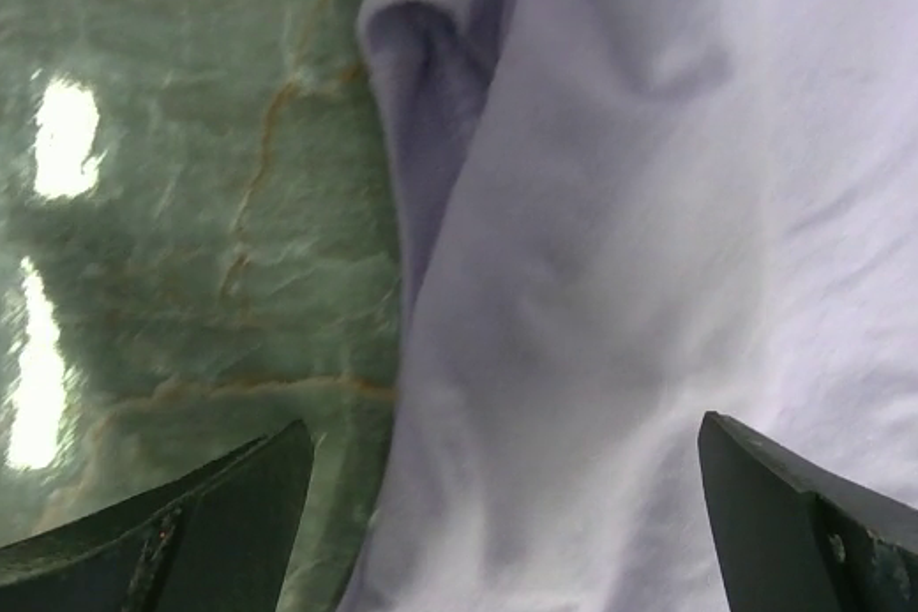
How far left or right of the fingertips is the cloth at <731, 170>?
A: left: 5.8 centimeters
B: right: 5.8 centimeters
B
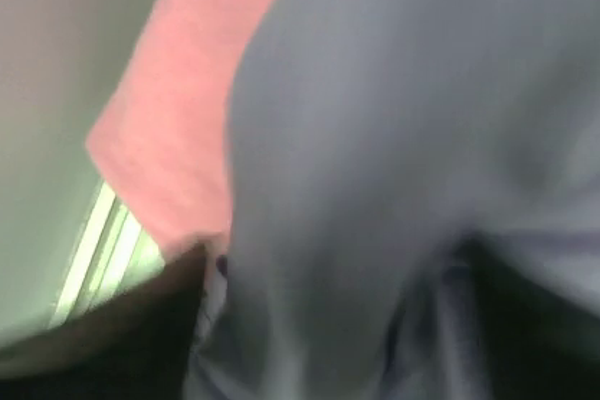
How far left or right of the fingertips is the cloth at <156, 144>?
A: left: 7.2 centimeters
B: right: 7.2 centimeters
A
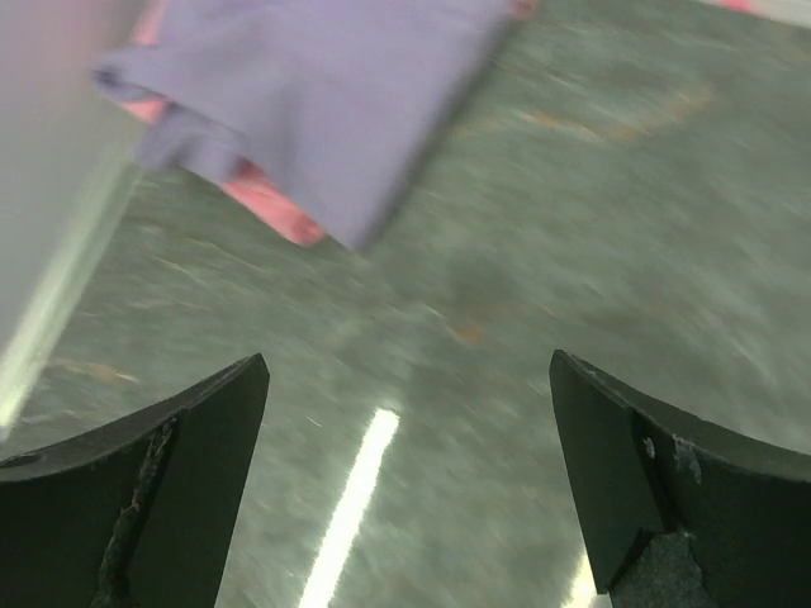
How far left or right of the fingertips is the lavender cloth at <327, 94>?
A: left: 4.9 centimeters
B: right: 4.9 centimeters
A
